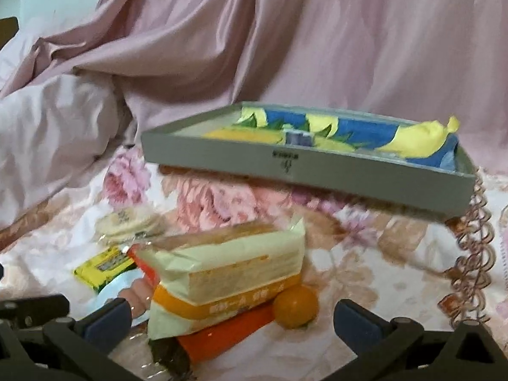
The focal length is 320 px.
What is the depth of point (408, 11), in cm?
36.8
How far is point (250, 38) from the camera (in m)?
0.463
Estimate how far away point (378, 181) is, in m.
0.232
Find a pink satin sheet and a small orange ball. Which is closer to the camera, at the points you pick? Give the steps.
Pink satin sheet: at (357, 23), depth ≈ 44.7 cm
Small orange ball: at (296, 301), depth ≈ 22.8 cm
Comparison: 22.8 < 44.7
Answer: small orange ball
